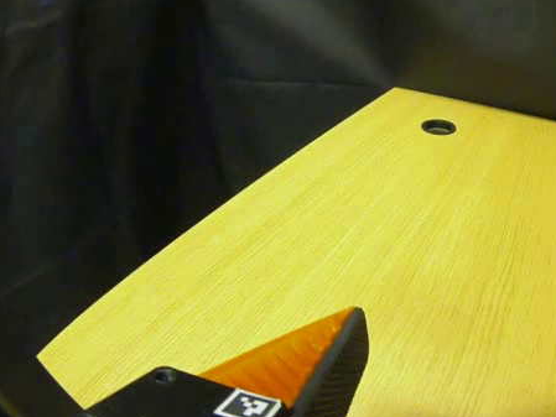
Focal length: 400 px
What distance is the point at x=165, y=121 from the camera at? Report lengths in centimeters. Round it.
75 cm
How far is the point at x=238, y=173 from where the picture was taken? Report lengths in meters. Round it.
0.87 m
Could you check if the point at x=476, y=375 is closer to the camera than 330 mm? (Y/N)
Y
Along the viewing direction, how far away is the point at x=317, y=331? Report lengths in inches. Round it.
6 in
